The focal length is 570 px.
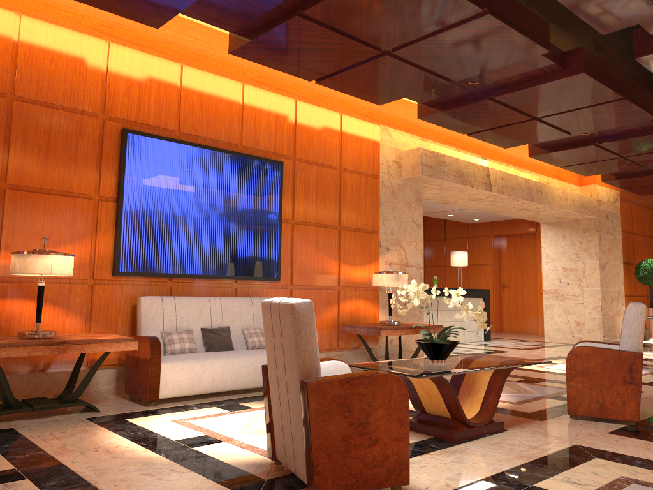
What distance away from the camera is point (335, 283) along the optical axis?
7.40 m

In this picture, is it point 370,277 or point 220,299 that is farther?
point 370,277

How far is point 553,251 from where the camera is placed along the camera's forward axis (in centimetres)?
1304

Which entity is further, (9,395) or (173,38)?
(173,38)

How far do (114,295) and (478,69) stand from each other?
426 cm

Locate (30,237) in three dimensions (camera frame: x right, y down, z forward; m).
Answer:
(-2.61, 0.13, 4.99)

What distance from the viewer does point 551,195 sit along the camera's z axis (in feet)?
36.2

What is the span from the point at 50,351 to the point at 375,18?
367 cm

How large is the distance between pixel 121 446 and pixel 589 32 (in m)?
6.65

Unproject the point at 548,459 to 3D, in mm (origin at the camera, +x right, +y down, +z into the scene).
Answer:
(1370, 1462, 3493)

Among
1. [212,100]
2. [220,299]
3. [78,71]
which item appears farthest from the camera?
[212,100]

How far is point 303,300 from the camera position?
2.85 m

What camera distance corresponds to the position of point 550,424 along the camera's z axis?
444 cm

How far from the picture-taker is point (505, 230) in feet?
50.8

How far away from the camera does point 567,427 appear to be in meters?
4.34

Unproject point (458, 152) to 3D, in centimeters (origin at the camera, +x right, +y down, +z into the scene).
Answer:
(226, -119, 964)

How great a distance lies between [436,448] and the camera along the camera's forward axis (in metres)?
3.70

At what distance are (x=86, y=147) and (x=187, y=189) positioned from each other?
42.9 inches

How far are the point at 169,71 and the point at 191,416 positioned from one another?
3.55 meters

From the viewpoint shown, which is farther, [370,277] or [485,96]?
[370,277]

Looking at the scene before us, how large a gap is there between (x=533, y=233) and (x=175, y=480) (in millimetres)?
13665

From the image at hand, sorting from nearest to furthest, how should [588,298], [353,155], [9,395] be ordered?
[9,395] < [353,155] < [588,298]

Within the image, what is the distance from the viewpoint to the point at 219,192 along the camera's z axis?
627 centimetres
